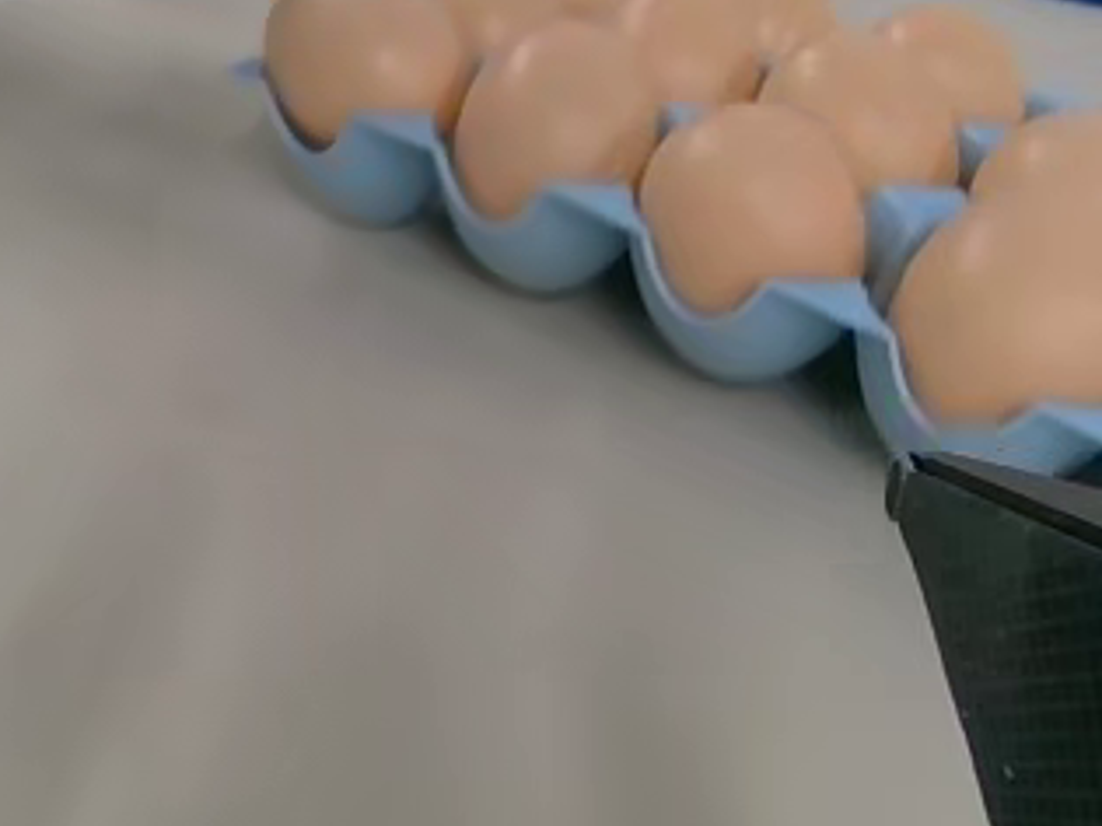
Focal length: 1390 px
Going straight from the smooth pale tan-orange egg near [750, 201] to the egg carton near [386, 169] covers eight centimetres.
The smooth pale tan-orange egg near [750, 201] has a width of four centimetres.
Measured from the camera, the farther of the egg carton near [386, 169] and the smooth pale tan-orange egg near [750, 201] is the egg carton.
